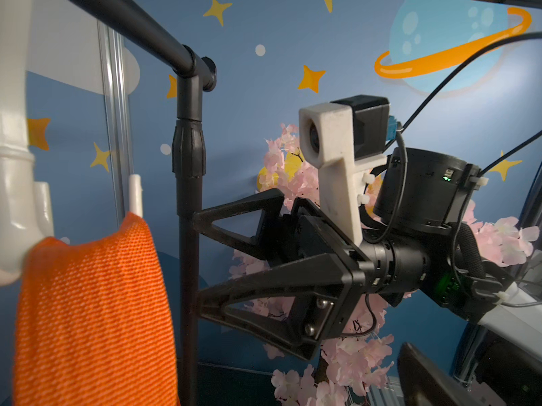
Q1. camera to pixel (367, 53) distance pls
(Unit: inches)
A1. Pixel (367, 53) sits about 20.0 inches away.

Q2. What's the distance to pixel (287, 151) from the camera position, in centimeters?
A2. It's 42.2 centimeters away.

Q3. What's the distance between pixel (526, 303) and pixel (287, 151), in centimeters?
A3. They're about 35.9 centimeters apart.

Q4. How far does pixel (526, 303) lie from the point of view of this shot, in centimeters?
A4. Around 20.7 centimeters.

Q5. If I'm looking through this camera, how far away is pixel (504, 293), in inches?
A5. I'd estimate 7.9 inches.

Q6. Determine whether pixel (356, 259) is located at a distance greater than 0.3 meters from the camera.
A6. no

